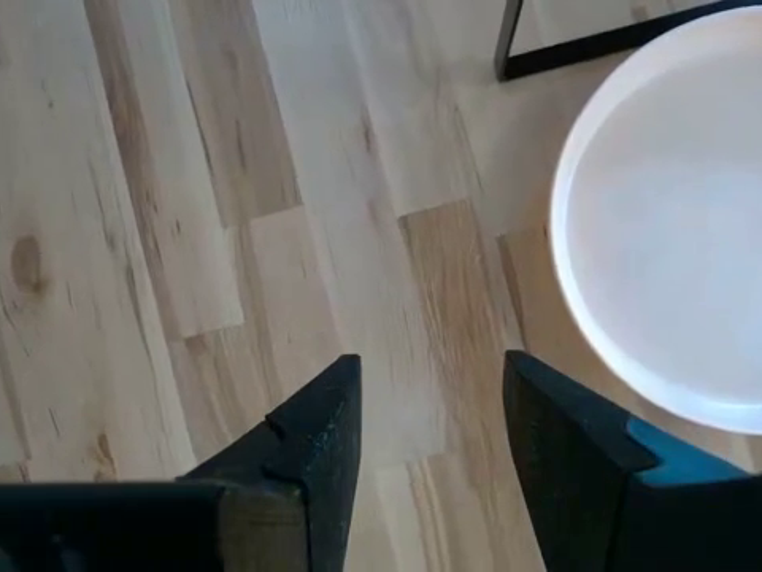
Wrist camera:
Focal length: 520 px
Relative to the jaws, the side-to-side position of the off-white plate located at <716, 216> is 0.147 meters right.
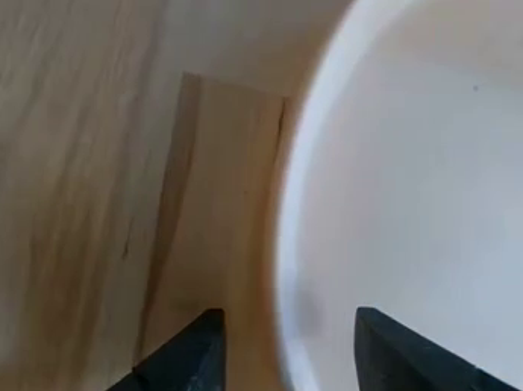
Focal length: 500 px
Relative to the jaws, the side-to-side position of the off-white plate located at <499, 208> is 0.059 meters right.
